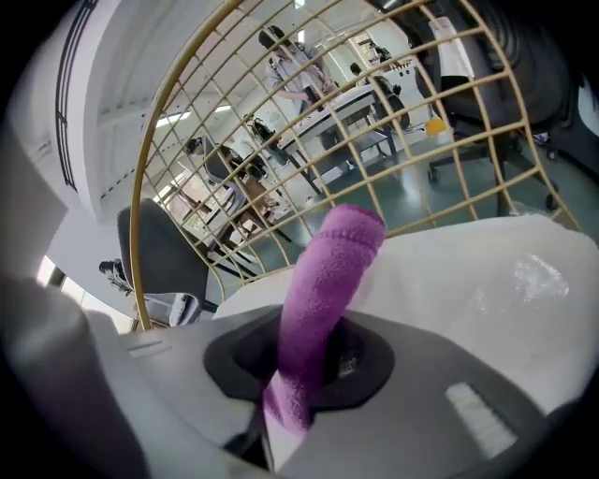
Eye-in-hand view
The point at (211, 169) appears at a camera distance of 54.3 centimetres.
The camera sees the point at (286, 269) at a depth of 17.3 centimetres.
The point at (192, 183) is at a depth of 348.3 centimetres.
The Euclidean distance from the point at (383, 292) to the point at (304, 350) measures 7.1 centimetres.
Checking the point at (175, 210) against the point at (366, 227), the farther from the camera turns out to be the point at (175, 210).
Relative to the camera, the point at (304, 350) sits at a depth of 7.5 centimetres.
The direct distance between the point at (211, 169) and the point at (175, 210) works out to 374.7 centimetres.
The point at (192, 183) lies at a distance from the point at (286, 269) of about 494.7 centimetres.
